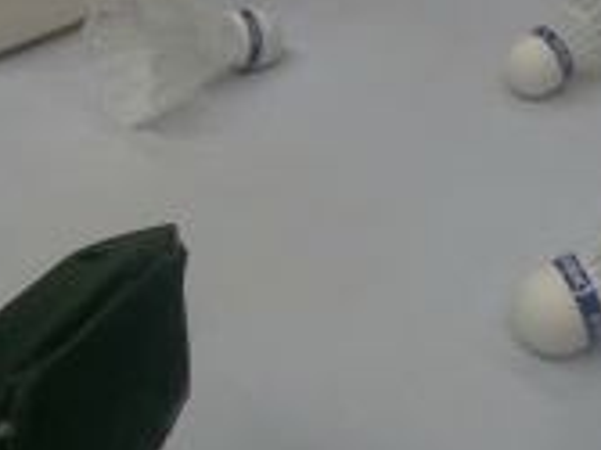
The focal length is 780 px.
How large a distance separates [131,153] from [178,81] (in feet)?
0.11

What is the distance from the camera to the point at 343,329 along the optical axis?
9.45 inches

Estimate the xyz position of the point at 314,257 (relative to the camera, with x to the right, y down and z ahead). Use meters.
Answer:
(0.006, 0.011, 0.267)

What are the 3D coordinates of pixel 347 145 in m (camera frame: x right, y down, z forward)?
(0.020, -0.032, 0.316)

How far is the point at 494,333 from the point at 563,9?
0.16 metres

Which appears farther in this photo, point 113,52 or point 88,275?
point 113,52

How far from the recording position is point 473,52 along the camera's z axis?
14.37 inches

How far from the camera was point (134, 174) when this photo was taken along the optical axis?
1.041 ft

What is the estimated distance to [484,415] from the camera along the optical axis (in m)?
0.21

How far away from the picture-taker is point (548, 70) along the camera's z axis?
312 millimetres

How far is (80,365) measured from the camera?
0.07m

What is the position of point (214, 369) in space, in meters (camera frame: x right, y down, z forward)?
(-0.024, 0.042, 0.234)

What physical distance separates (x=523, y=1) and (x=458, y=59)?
0.240ft

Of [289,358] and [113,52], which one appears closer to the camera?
[289,358]

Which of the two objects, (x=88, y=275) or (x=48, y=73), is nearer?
(x=88, y=275)

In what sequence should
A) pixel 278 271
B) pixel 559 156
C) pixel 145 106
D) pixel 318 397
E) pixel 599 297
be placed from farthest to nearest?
pixel 145 106
pixel 559 156
pixel 278 271
pixel 318 397
pixel 599 297

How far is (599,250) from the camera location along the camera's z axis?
0.21 m

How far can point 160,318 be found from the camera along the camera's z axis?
88 millimetres

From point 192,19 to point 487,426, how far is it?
209 mm

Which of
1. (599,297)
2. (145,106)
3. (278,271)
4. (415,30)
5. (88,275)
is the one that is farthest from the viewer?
(415,30)

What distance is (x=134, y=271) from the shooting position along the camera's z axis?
0.09m

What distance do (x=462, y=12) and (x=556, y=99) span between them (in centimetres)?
9.7

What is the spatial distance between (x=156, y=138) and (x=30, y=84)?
8.5 centimetres
